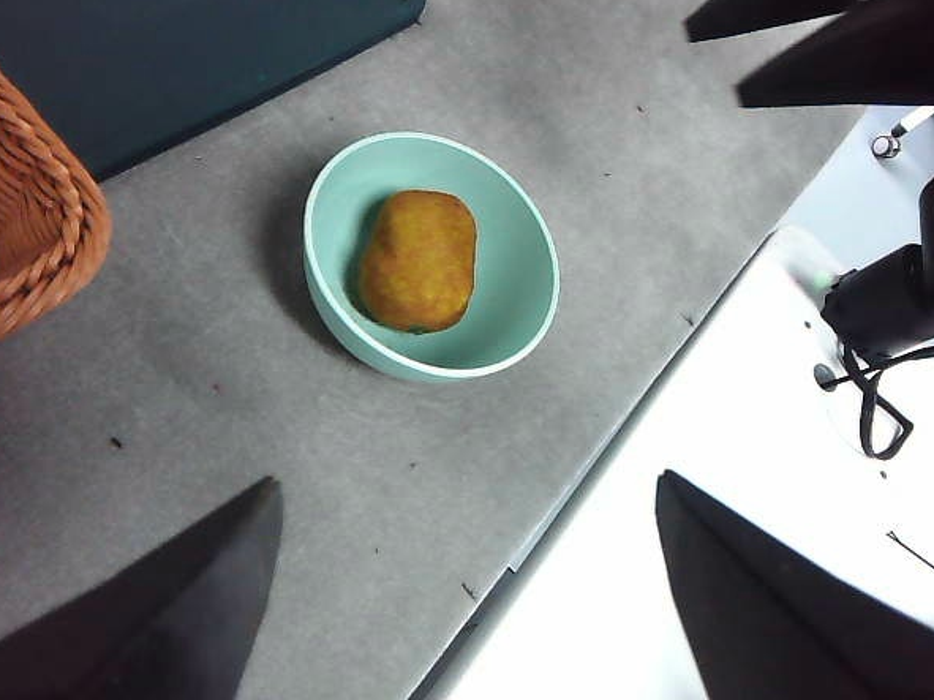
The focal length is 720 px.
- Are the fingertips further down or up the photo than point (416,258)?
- Down
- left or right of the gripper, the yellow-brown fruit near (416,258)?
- Left
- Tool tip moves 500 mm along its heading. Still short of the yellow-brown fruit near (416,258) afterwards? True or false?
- False
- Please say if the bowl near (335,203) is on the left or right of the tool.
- Left
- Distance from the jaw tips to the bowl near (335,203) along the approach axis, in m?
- 0.224 m
